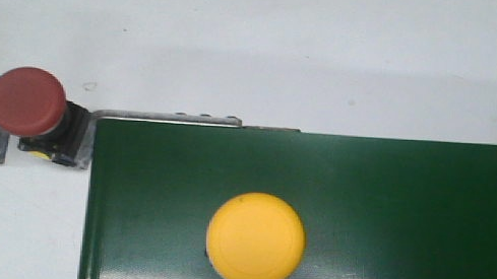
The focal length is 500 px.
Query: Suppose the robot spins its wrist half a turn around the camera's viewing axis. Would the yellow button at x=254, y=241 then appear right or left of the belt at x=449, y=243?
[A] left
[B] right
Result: B
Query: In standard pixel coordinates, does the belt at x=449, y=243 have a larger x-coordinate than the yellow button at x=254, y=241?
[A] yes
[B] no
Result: A
